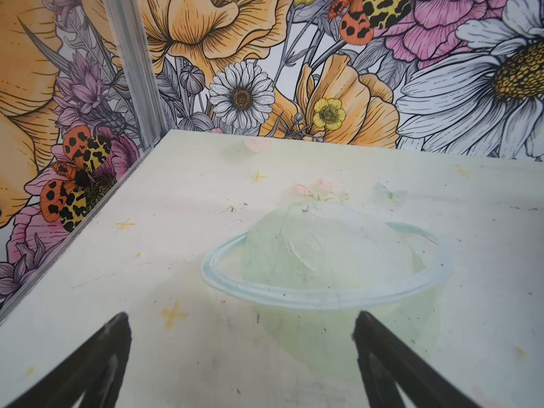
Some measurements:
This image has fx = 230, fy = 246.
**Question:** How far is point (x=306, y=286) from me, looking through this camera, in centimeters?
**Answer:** Depth: 23.1 cm.

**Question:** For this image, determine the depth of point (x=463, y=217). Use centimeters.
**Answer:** About 31.8 cm.

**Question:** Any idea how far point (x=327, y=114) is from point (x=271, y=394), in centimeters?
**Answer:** roughly 40.1 cm

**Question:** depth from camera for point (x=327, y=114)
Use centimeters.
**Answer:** Close to 43.4 cm.

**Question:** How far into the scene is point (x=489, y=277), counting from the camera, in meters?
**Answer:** I'd say 0.257 m.

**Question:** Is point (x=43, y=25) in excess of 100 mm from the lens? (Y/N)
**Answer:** Y.

